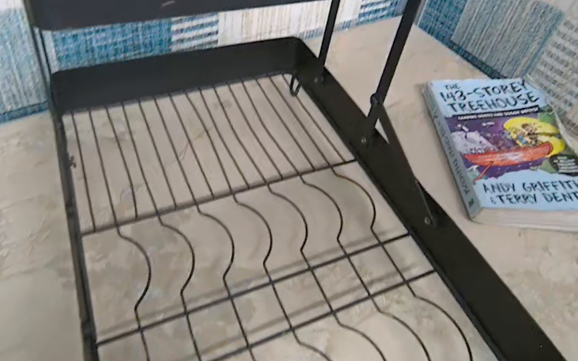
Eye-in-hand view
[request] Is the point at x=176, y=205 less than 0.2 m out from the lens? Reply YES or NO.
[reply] NO.
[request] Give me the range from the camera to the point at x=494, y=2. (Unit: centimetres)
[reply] Somewhere near 67.4 cm.
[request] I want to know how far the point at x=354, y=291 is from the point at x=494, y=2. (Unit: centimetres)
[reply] It's about 50.4 cm.
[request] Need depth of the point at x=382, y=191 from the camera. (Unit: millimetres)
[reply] Looks like 446 mm.
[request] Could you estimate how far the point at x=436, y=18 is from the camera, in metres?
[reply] 0.764 m, roughly.
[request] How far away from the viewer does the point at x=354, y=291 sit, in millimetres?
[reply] 384 mm.
